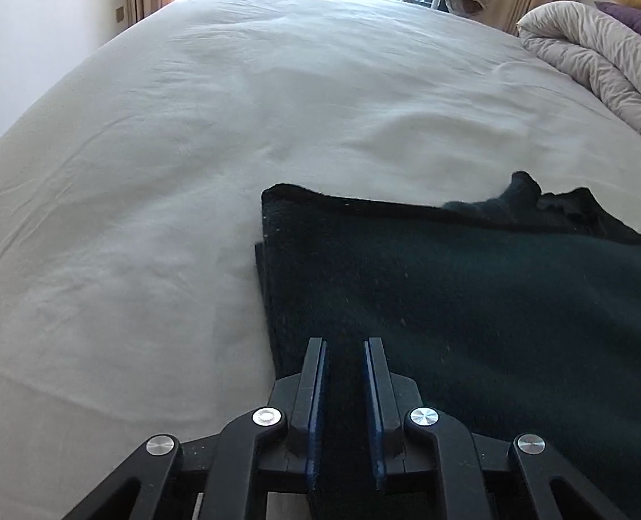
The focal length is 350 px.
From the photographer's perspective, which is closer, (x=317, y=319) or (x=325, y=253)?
(x=317, y=319)

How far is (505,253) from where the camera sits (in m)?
0.203

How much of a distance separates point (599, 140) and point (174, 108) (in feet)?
2.153

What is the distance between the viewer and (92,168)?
21.6cm

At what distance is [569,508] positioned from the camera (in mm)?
43

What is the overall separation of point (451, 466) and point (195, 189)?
214 mm

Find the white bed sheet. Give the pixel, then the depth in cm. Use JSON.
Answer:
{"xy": [128, 234], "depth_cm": 18.8}

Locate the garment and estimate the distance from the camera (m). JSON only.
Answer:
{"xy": [497, 302], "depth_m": 0.176}

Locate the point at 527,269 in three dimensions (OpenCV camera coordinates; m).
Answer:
(0.130, 0.006, 0.194)

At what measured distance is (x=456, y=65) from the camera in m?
0.514

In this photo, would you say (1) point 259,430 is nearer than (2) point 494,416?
Yes

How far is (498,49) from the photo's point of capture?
0.767 meters

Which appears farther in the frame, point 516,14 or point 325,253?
point 516,14

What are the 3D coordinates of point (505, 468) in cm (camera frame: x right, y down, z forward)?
(3.9, 4.5, 5.8)

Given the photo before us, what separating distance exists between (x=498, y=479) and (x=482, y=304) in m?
0.128

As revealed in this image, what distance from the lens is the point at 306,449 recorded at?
70 millimetres

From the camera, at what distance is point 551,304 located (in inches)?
7.01

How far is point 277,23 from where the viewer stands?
0.526 meters

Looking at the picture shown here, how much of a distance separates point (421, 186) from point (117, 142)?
24.6 centimetres
